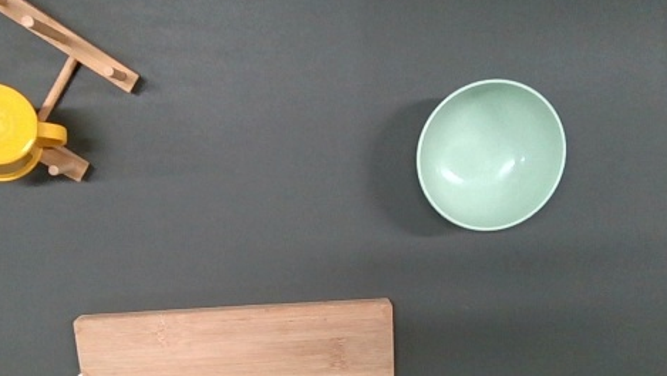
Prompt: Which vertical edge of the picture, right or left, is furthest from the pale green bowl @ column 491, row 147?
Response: left

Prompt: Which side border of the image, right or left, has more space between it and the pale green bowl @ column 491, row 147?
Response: left

